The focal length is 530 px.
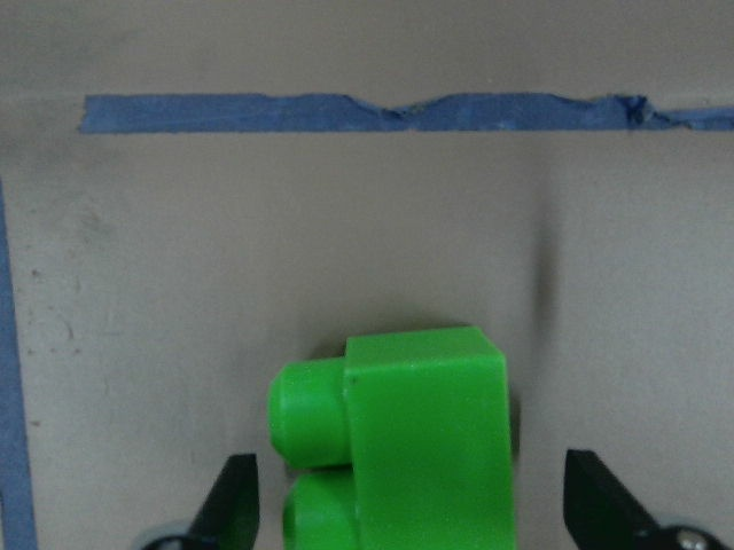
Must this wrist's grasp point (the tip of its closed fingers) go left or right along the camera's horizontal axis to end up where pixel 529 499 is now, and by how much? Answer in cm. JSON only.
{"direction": "right", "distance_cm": 3.7}

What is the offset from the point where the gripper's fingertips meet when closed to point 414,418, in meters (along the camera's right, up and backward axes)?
(-0.001, 0.024, 0.036)

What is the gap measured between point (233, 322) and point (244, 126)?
55mm

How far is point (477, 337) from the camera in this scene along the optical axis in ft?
0.465

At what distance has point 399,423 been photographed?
0.408ft

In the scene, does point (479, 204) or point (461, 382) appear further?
point (479, 204)

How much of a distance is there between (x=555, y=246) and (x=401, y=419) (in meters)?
0.068

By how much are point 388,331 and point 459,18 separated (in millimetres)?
88

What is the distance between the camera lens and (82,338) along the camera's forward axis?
15.4 centimetres

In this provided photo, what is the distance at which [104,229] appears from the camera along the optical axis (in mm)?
149

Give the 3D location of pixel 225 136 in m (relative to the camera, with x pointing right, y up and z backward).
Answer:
(-0.040, 0.038, -0.146)

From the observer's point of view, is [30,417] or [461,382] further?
[30,417]

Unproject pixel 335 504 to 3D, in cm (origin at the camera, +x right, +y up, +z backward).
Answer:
(-0.9, -5.8, -13.5)

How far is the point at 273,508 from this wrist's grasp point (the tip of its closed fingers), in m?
0.043

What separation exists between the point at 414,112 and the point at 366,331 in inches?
2.49

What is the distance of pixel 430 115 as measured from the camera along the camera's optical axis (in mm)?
147

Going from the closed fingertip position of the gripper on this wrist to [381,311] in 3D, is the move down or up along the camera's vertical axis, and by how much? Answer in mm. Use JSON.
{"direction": "up", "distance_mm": 47}

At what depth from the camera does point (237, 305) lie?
0.503 ft

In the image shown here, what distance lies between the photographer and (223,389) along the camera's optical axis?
0.515 feet

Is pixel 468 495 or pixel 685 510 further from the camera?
pixel 685 510

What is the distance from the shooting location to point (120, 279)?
0.152 metres

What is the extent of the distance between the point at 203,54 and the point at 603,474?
0.149 m

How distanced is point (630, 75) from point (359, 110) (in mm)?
75

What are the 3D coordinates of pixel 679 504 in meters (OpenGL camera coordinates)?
(0.097, -0.072, -0.165)

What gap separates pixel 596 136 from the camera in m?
0.149
